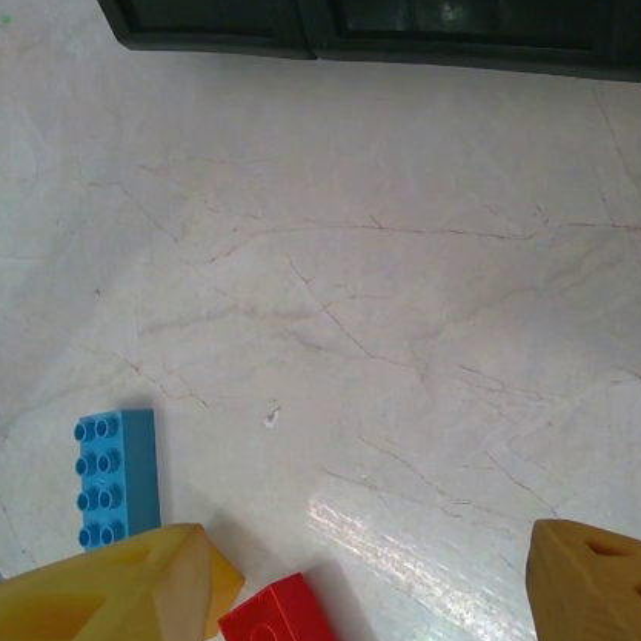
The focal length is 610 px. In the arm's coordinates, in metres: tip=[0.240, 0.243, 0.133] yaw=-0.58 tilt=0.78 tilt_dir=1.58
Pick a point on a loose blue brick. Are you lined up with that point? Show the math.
Loose blue brick: pixel (119, 478)
Spot straight below the gripper: (545, 487)
Gap right in the picture ~ -0.187 m
Gap up in the picture ~ -0.002 m
Picture right, in the arm's axes = (cos(yaw), sin(yaw)) = (cos(-0.58), sin(-0.58)) = (0.836, -0.548)
Picture up, in the arm's axes = (-sin(yaw), cos(yaw)) = (0.548, 0.836)
Move = gap right * picture right + gap up * picture up = -0.187 * (0.836, -0.548) + (-0.002) * (0.548, 0.836) = (-0.157, 0.101) m
Target = tip + move = (0.240, 0.243) + (-0.157, 0.101) = (0.083, 0.344) m
Length of the move = sqrt((-0.157)**2 + 0.101**2) = 0.187 m
Lined up (within 0.02 m)? 0.187 >= 0.02, so no
